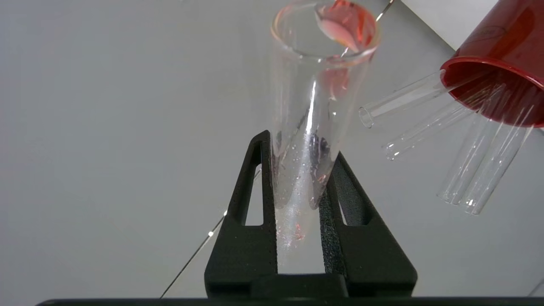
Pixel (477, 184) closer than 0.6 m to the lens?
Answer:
yep
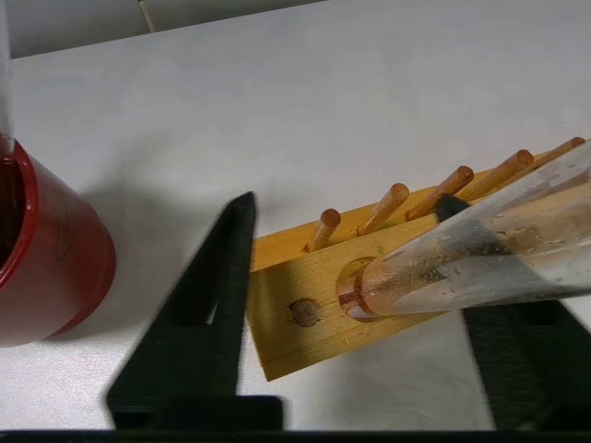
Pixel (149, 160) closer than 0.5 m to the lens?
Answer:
yep
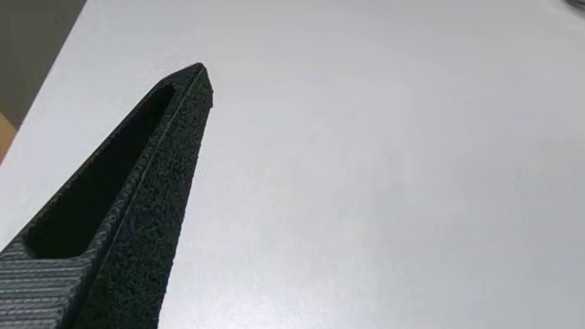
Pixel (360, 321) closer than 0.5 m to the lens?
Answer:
yep
